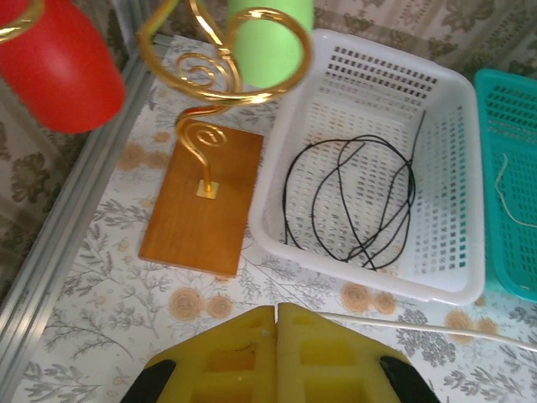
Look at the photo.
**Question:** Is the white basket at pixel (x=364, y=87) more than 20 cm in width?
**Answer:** Yep.

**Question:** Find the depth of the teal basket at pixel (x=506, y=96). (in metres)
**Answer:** Close to 0.52 m.

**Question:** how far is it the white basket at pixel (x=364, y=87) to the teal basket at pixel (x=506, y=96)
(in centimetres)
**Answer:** Roughly 23 cm in a straight line.

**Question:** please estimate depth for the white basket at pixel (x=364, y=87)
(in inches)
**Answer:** 21 in or so.

